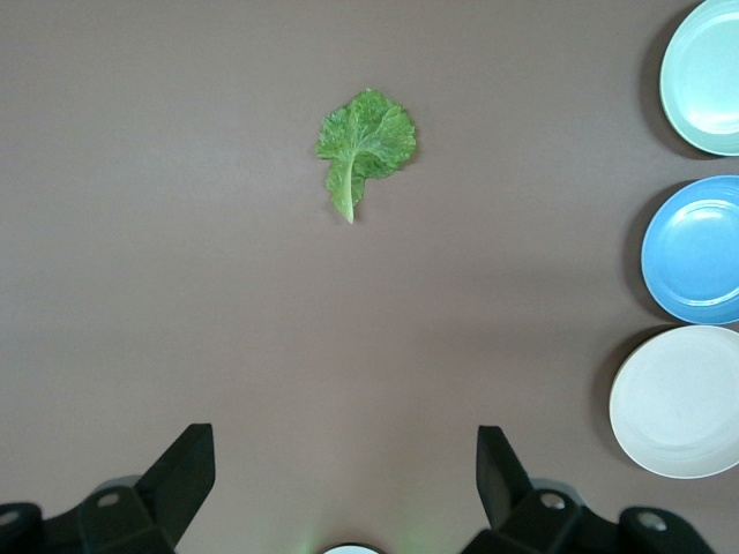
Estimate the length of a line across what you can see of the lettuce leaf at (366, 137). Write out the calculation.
True span: about 14.0 cm
Opposite edges: (325, 184), (396, 104)
Apparent span = sqrt((396 - 325)^2 + (184 - 104)^2) = 107 px
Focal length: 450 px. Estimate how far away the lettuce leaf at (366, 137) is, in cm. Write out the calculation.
Depth = focal length * true span / apparent span = 450 * 14.0 / 107 = 58.9 cm
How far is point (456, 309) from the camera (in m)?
0.632
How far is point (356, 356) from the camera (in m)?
0.648
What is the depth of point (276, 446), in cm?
67.4
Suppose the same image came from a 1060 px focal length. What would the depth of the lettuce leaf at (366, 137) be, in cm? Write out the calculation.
Depth = focal length * true span / apparent span = 1060 * 14.0 / 107 = 138.7 cm
